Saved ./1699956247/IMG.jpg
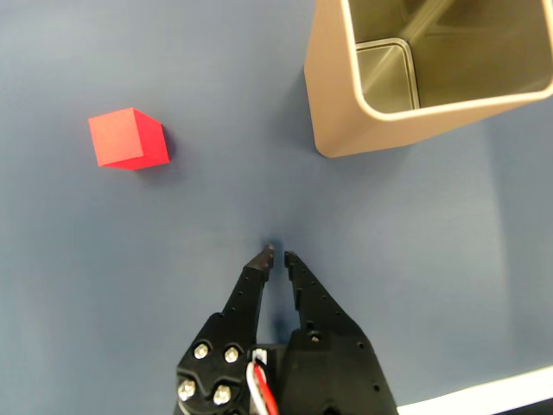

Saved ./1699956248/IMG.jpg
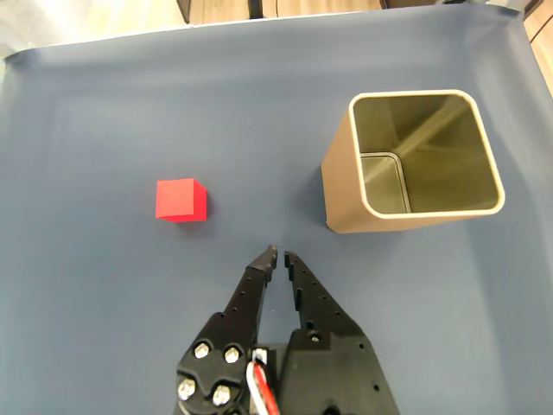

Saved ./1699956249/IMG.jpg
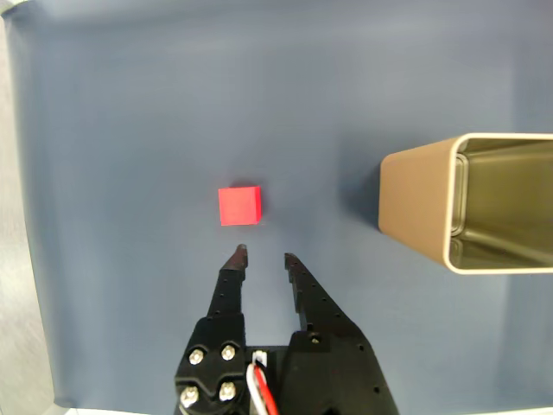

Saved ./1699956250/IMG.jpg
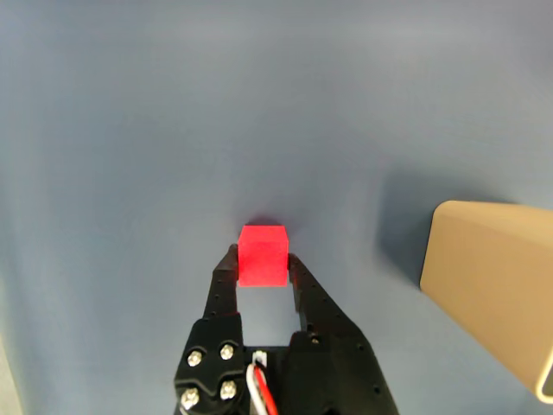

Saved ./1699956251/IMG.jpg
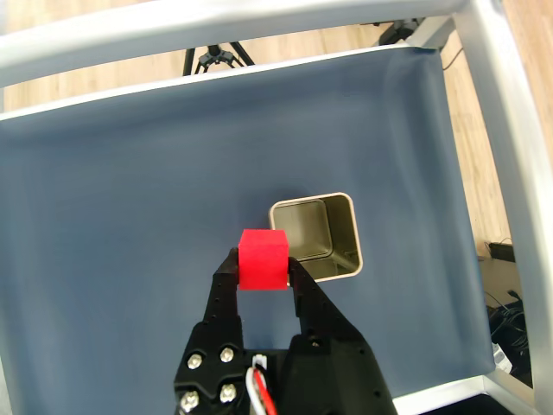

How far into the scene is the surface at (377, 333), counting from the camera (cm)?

about 25.7cm

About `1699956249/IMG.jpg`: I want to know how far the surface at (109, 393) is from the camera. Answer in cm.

about 21.4cm

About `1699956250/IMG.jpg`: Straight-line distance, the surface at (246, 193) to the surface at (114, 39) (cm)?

about 12.5cm

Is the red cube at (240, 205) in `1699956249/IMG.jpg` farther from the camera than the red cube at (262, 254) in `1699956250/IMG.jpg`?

yes

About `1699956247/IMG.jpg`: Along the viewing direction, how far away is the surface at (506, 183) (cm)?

about 14.7cm

